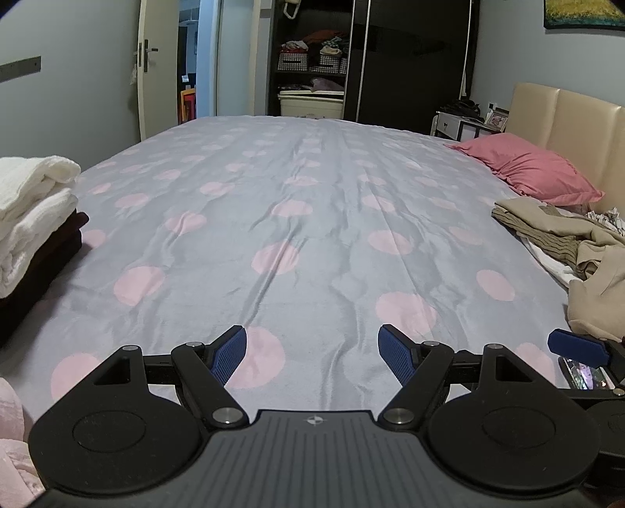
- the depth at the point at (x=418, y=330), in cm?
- 28.7 cm
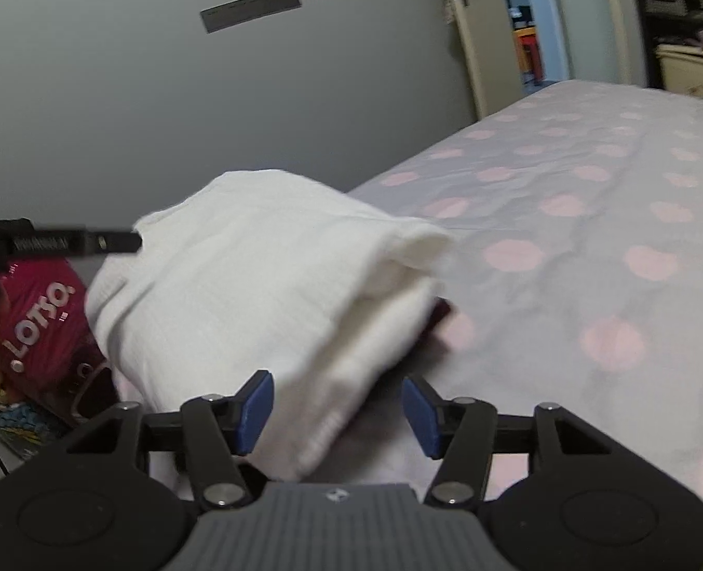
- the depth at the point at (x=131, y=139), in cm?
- 109.8 cm
